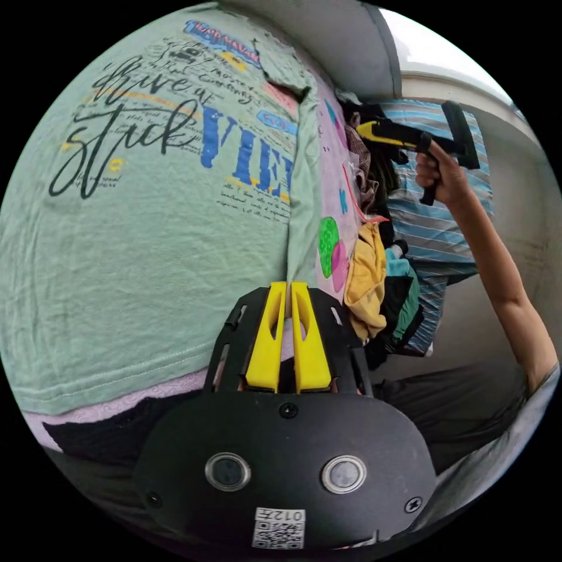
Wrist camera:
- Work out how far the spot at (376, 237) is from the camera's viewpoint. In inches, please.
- about 27 inches
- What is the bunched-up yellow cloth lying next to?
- It is next to a teal and black bundle of clothes, in the pile on the right.
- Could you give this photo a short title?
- Sorting laundry with hand-held grippers
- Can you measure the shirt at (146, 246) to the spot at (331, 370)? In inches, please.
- about 5 inches
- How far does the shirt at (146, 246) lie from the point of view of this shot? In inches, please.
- about 4 inches
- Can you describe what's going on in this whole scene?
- A fisheye view looks past a black gripper with yellow jaws at a pale green printed garment spread out flat. To the right there is a pile of colourful clothes and some blue striped fabric. A person's arm reaches in from the right, holding another black and yellow gripping tool.
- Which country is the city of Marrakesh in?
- Marrakesh is in Morocco.
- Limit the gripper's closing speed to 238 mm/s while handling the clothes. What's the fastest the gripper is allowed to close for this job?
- 238 mm/s
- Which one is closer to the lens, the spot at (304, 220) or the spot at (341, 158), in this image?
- the spot at (304, 220)
